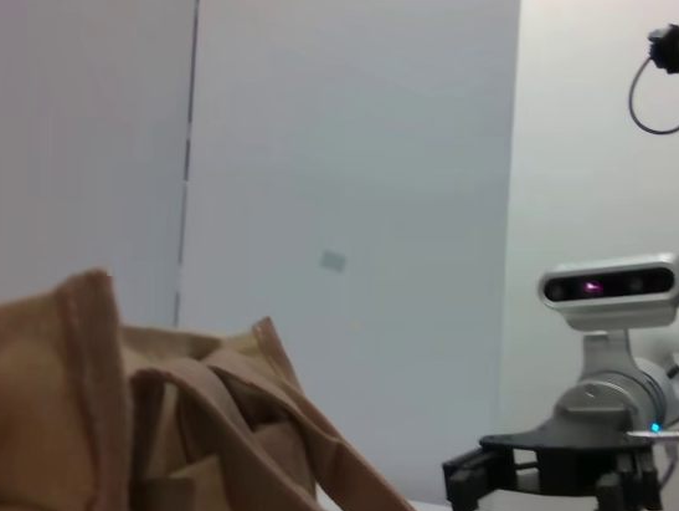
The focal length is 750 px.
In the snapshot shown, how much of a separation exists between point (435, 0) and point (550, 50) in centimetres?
119.7

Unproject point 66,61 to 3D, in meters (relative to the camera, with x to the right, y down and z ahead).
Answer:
(-0.294, -0.209, 0.822)

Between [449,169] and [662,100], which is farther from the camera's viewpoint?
[662,100]

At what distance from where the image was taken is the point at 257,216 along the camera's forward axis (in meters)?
1.051

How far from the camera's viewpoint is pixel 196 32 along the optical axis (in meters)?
1.103

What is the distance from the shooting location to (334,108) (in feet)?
3.460

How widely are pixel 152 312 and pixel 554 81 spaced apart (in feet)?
4.926

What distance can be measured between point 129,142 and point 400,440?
0.512 m

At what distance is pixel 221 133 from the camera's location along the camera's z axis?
1.077 metres

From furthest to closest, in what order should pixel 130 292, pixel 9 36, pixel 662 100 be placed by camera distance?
pixel 662 100, pixel 130 292, pixel 9 36

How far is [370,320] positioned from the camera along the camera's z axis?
1.009 meters

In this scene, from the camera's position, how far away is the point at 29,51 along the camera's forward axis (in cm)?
76.2

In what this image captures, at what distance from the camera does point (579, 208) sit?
78.63 inches

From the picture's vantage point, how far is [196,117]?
1.087 metres

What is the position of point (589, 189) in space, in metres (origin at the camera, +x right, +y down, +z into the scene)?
(0.655, -0.173, 2.000)

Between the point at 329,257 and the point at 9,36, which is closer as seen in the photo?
the point at 9,36

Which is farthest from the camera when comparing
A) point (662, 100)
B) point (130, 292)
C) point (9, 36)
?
point (662, 100)

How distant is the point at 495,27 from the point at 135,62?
47.6 cm

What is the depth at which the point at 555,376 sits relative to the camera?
1.919 meters

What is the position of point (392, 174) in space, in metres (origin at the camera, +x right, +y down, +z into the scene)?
(0.073, -0.110, 1.032)

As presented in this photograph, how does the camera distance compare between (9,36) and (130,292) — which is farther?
(130,292)

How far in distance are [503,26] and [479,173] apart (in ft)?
0.658

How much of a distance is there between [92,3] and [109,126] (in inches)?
5.44
